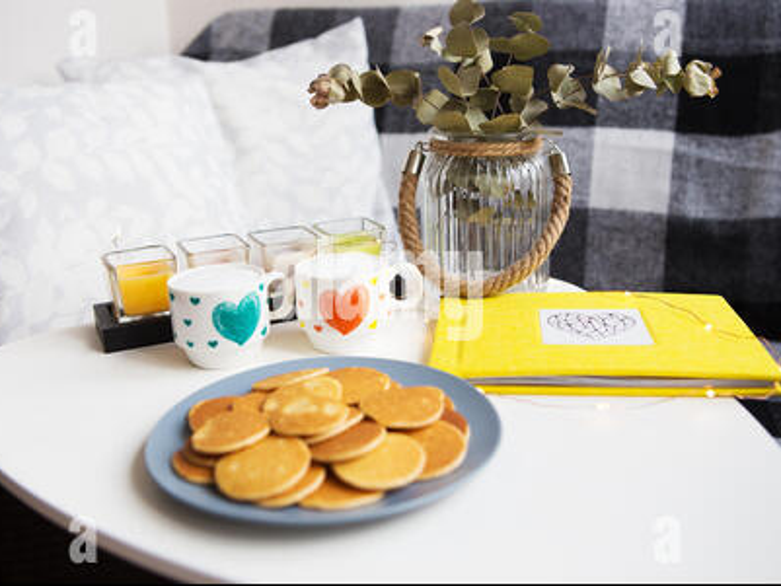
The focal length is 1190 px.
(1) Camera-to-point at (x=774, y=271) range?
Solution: 134.7 cm
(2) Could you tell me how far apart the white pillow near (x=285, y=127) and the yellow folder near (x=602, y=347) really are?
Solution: 60.9 cm
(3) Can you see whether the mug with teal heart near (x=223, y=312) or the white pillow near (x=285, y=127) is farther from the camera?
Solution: the white pillow
